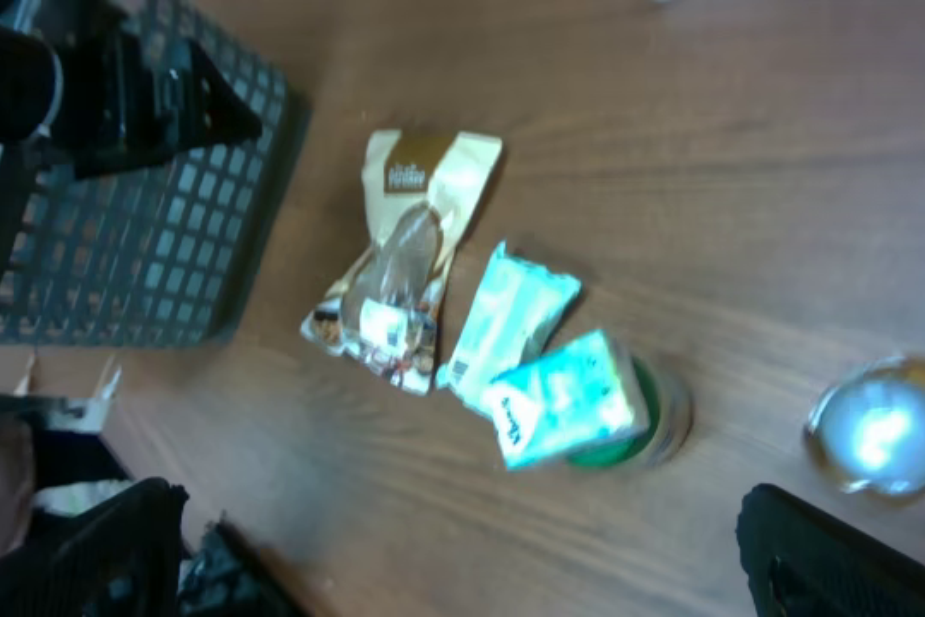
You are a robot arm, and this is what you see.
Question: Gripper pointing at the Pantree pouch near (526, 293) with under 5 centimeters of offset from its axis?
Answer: nope

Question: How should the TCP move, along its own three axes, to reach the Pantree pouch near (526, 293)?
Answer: right: 3.6 centimeters, then down: 8.8 centimeters, then forward: 29.6 centimeters

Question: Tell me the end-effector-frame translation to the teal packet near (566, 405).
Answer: right: 4.4 centimeters, then down: 8.8 centimeters, then forward: 15.8 centimeters

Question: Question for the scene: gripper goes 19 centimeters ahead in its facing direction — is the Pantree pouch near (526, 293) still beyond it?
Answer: yep

